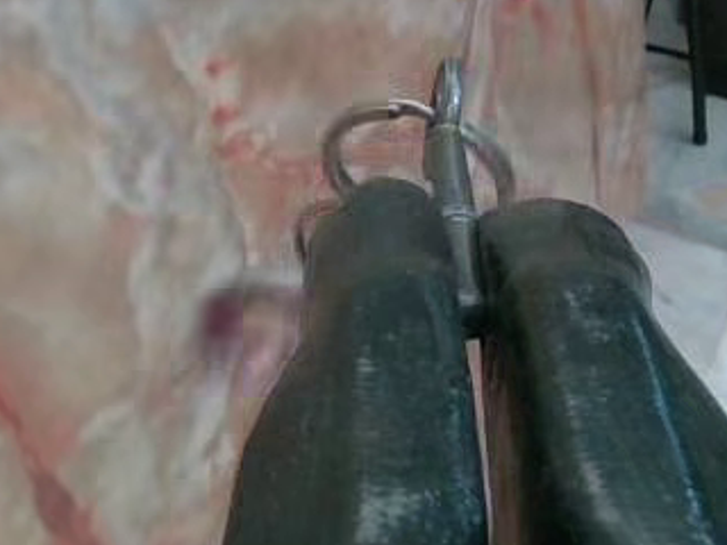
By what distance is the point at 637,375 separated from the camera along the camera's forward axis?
6.5cm

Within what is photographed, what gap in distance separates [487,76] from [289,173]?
0.217m

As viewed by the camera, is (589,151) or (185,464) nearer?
(185,464)

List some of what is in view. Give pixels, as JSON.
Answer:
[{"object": "metal key ring", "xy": [441, 121]}]

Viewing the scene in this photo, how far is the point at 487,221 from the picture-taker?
9.8 cm

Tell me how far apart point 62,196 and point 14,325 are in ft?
0.171

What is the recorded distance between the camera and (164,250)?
1.357ft

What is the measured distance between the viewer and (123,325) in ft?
1.330

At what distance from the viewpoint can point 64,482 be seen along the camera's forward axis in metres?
0.400

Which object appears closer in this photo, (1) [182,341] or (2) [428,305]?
(2) [428,305]

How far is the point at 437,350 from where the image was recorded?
0.226 feet

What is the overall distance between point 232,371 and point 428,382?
41.6 centimetres

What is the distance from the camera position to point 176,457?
1.491 feet

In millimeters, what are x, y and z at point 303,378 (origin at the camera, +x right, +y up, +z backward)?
(-4, -8, -69)

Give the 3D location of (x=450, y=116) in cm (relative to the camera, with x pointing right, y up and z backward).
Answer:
(1.3, 2.3, -13.7)

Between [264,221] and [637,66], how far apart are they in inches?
22.01

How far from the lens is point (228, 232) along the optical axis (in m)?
0.447

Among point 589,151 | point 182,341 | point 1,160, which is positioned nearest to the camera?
point 1,160
